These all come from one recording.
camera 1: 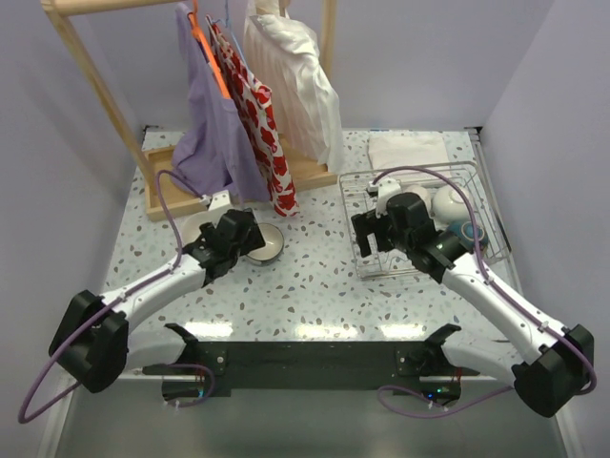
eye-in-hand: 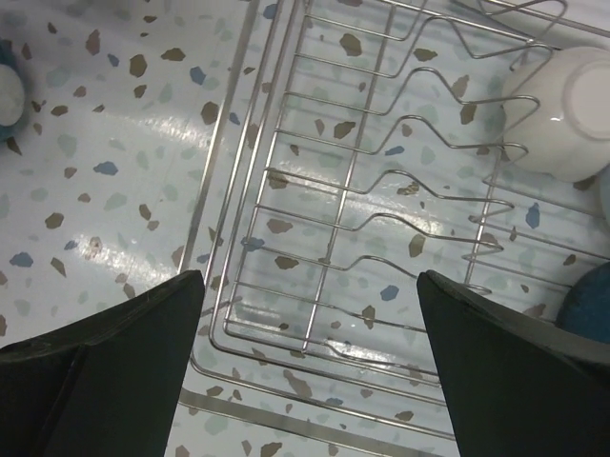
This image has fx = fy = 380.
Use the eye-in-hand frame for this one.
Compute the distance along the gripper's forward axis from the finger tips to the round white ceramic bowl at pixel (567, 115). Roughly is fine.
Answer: 13 centimeters
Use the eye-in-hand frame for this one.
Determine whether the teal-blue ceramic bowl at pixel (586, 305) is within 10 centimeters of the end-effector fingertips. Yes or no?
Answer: No
